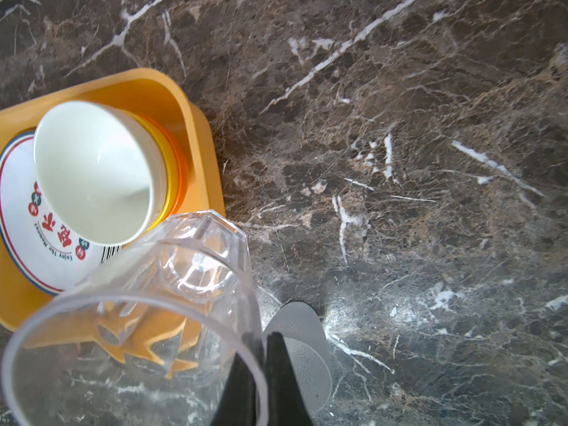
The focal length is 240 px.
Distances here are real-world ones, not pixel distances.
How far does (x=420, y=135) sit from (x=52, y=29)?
459 mm

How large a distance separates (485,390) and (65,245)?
519 millimetres

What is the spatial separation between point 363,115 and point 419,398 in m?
0.293

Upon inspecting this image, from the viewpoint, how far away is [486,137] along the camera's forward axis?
22.9 cm

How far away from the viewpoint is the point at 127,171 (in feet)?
0.774

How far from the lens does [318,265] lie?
0.274 m

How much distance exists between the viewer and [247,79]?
25.3cm

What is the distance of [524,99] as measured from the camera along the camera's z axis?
22.0cm

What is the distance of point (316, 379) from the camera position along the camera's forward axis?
210 millimetres

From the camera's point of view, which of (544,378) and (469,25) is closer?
(469,25)

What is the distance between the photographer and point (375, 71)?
234mm

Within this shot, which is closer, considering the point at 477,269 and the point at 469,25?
the point at 469,25

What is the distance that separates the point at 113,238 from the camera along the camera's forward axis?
203mm

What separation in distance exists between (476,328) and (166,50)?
432mm

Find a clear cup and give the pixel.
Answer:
[161, 313]

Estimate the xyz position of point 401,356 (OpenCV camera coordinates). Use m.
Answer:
(0.127, 0.147, 0.275)

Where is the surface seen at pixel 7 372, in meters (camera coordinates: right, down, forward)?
(-0.086, 0.047, 0.067)
